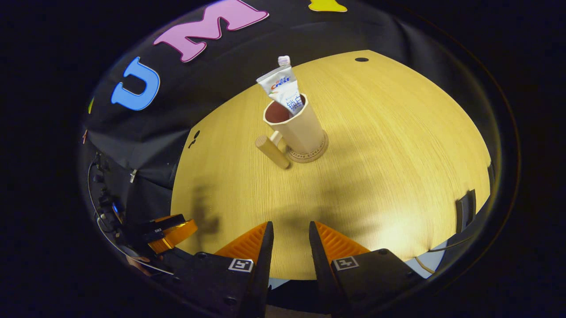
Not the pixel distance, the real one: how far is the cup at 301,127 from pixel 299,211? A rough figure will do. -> 17 cm.
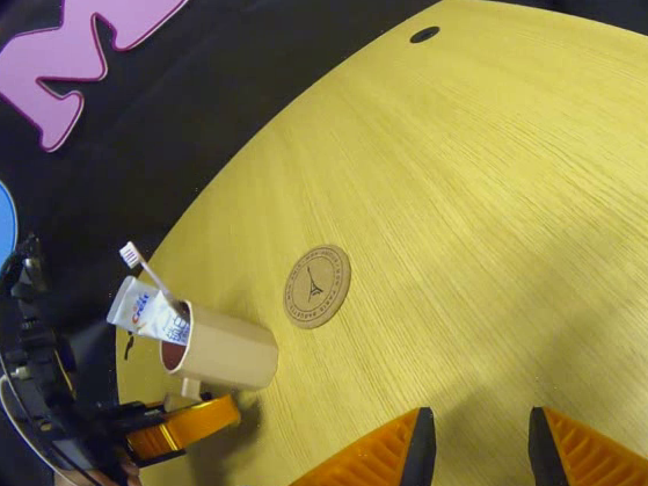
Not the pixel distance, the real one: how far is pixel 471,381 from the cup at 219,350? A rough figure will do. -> 23 cm.
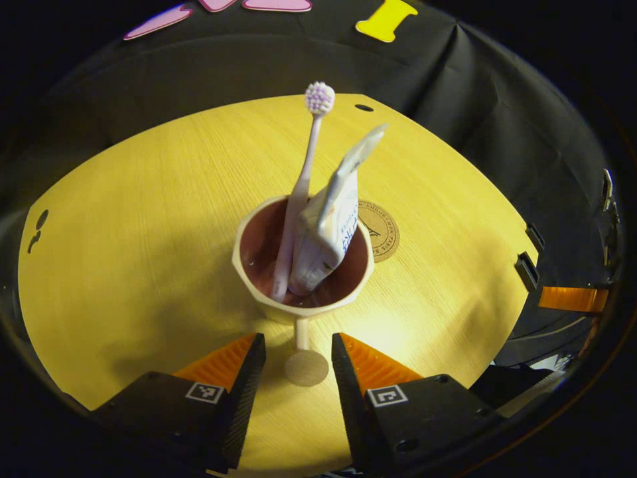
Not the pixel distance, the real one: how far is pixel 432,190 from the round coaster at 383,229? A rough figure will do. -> 16 cm.
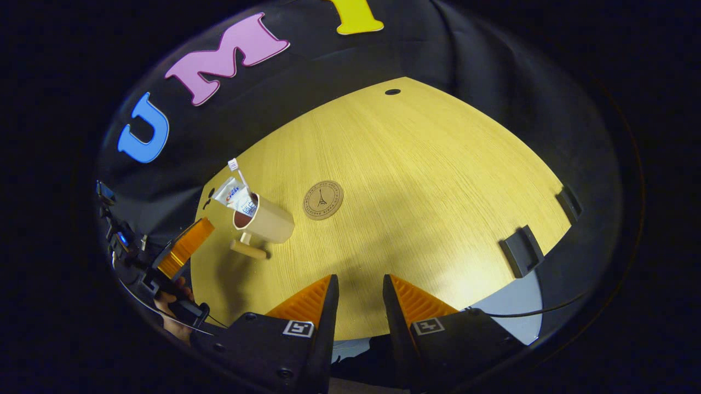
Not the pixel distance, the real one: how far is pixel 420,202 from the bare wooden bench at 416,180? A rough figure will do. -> 5 cm.
